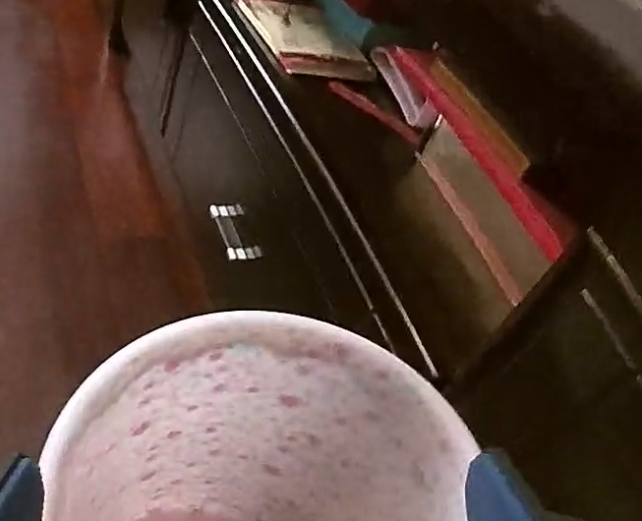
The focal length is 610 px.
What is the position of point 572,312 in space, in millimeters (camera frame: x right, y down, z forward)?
(134, 26, 299)

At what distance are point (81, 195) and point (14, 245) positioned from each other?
0.15m

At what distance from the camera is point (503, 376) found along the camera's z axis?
1.134ft

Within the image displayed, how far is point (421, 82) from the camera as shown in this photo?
1.600ft

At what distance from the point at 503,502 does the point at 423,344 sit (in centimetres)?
32.5

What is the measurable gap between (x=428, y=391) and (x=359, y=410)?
1.88 inches

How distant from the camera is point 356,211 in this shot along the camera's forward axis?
49.8 cm

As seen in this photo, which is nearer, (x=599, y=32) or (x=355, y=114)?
(x=599, y=32)

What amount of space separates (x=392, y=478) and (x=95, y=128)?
3.055 ft

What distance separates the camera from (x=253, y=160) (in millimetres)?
624

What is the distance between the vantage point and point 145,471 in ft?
1.23

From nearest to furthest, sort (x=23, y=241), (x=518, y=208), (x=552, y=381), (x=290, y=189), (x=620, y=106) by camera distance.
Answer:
(x=620, y=106) → (x=552, y=381) → (x=518, y=208) → (x=290, y=189) → (x=23, y=241)

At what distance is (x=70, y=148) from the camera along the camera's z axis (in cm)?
99.7

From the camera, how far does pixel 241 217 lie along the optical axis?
2.205ft

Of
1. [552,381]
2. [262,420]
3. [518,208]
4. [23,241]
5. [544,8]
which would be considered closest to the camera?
[544,8]

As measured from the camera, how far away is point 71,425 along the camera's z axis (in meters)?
0.23

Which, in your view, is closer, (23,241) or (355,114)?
(355,114)

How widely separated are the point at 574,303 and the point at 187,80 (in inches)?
25.18

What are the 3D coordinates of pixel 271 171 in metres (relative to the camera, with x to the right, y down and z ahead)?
(-0.048, -0.088, 0.590)

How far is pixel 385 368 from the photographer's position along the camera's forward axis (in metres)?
0.31

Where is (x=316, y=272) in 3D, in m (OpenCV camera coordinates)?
(-0.004, 0.011, 0.531)

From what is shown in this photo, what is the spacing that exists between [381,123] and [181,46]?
34.9 centimetres

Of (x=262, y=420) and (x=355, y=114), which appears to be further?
(x=355, y=114)
